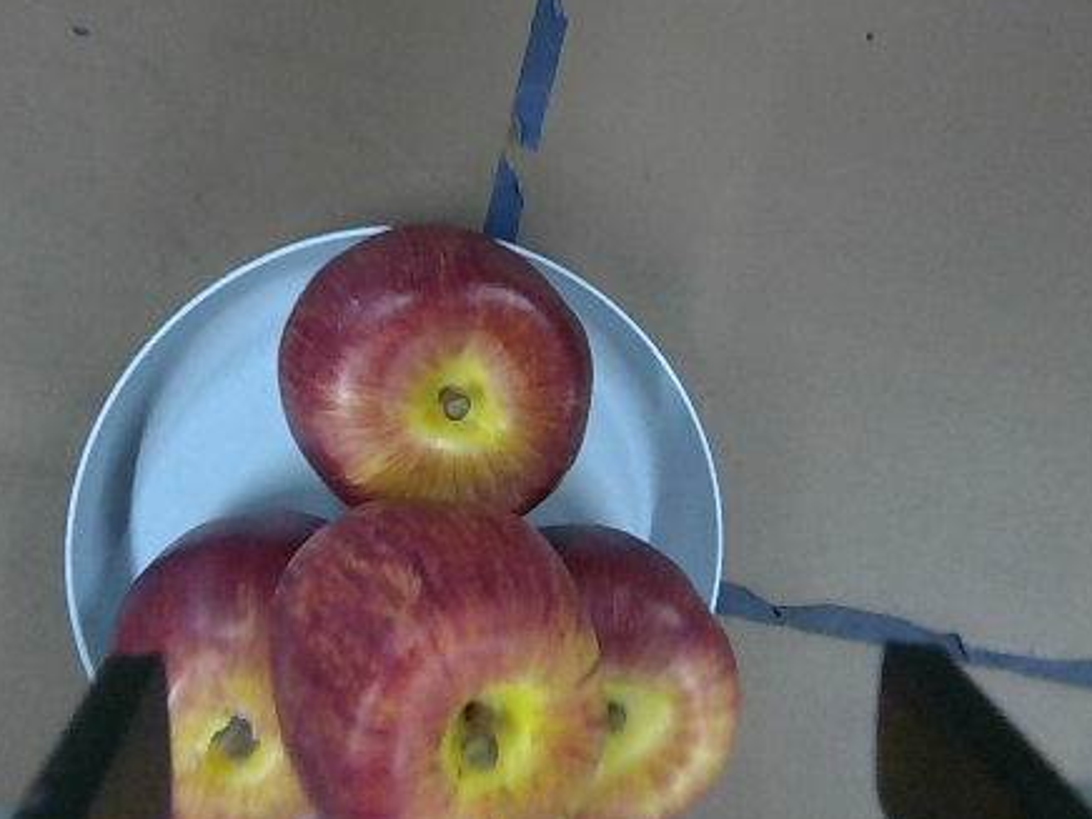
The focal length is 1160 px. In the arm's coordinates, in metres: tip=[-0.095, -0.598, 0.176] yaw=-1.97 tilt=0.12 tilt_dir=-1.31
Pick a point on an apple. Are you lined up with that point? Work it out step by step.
Apple: at (434, 647)
Where the gripper would land: (466, 553)
Error right in the image: about -0.007 m
Error up in the image: about -0.014 m
Image right, in the arm's axes = (cos(yaw), sin(yaw)) = (cos(-1.97), sin(-1.97)) = (-0.389, -0.921)
Image up, in the arm's axes = (-sin(yaw), cos(yaw)) = (0.921, -0.389)
Move = error right * image right + error up * image up = -0.007 * (-0.389, -0.921) + (-0.014) * (0.921, -0.389) = (-0.010, 0.012) m
Goal = tip + move = (-0.095, -0.598) + (-0.010, 0.012) = (-0.105, -0.586) m
Length of the move = sqrt((-0.010)^2 + 0.012^2) = 0.016 m
Lined up (within 0.02 m)? 0.016 < 0.02, so yes
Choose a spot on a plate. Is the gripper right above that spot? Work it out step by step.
Plate: at (189, 447)
Where the gripper would land: (466, 553)
Error right in the image: about -0.065 m
Error up in the image: about 0.001 m
Image right, in the arm's axes = (cos(yaw), sin(yaw)) = (cos(-1.97), sin(-1.97)) = (-0.389, -0.921)
Image up, in the arm's axes = (-sin(yaw), cos(yaw)) = (0.921, -0.389)
Move = error right * image right + error up * image up = -0.065 * (-0.389, -0.921) + 0.001 * (0.921, -0.389) = (0.026, 0.059) m
Goal = tip + move = (-0.095, -0.598) + (0.026, 0.059) = (-0.069, -0.539) m
Length of the move = sqrt(0.026^2 + 0.059^2) = 0.064 m
Lined up (within 0.02 m)? 0.064 >= 0.02, so no
